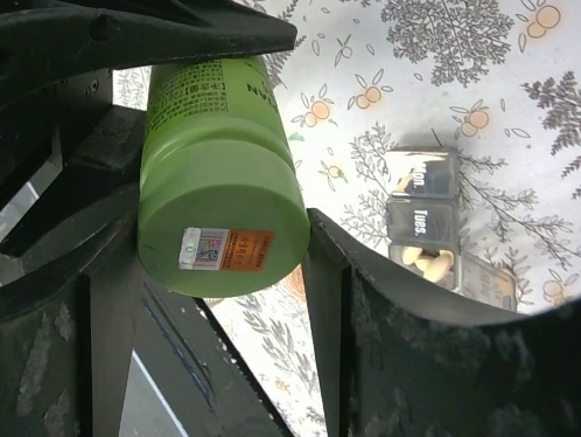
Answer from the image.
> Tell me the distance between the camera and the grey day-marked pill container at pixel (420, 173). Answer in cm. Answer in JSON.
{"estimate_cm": 26.0}
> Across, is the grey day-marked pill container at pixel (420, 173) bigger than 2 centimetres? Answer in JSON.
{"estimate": true}
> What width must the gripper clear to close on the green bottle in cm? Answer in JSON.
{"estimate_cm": 4.5}
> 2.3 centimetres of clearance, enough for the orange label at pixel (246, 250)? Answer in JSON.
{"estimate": true}
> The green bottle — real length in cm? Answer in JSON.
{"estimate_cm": 8.0}
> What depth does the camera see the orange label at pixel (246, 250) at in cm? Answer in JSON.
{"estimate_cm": 12.9}
